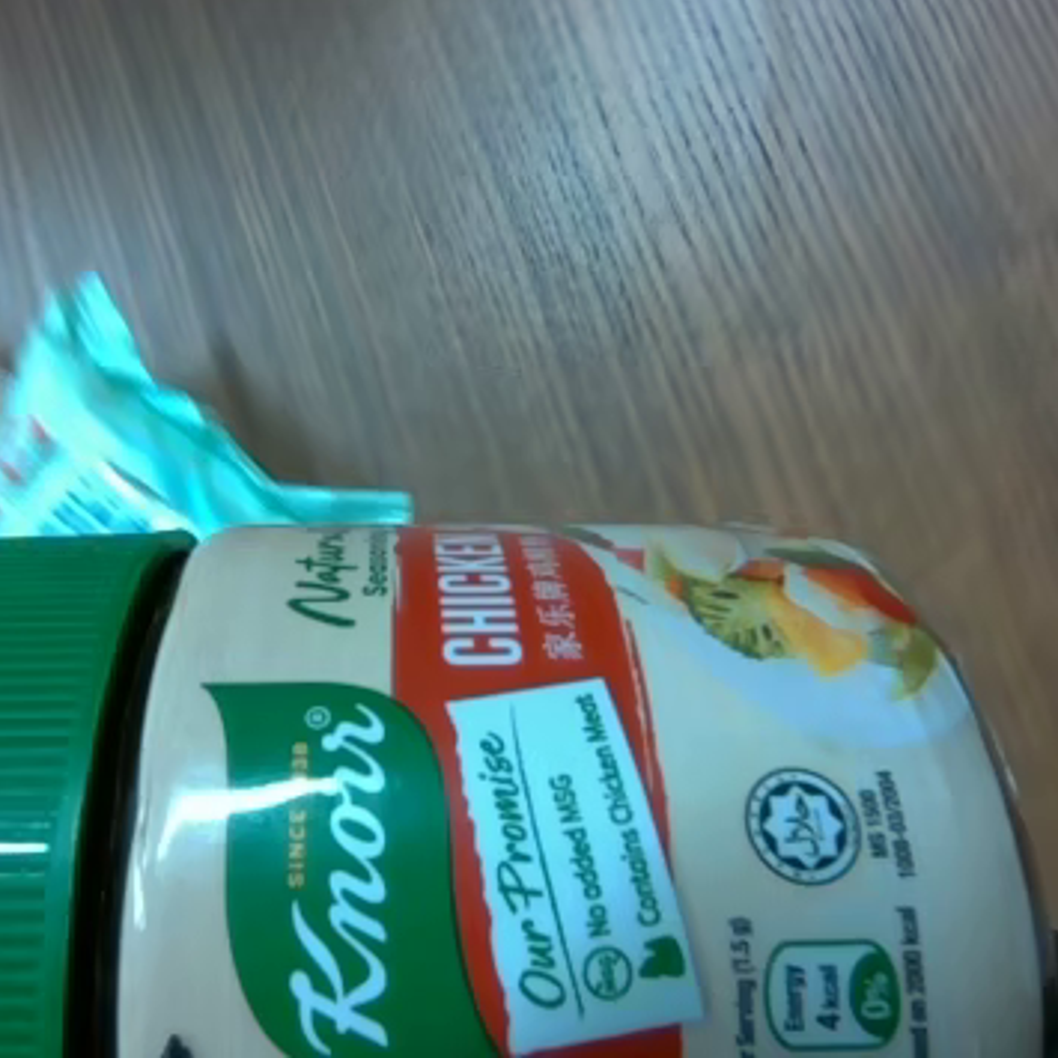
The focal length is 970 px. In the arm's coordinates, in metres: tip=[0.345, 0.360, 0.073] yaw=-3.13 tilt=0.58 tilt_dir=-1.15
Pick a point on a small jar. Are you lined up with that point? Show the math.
Small jar: pixel (430, 788)
Spot straight below the gripper: (415, 872)
Error right in the picture ≈ 0.011 m
Error up in the picture ≈ 0.014 m
Picture right, in the arm's axes = (cos(yaw), sin(yaw)) = (cos(-3.13), sin(-3.13)) = (-1.000, -0.012)
Picture up, in the arm's axes = (-sin(yaw), cos(yaw)) = (0.012, -1.000)
Move = error right × picture right + error up × picture up = 0.011 × (-1.000, -0.012) + 0.014 × (0.012, -1.000) = (-0.011, -0.014) m
Target = tip + move = (0.345, 0.360) + (-0.011, -0.014) = (0.334, 0.346) m
Distance to move = √((-0.011)² + (-0.014)²) = 0.018 m
Lined up (within 0.02 m)? 0.018 < 0.02, so yes
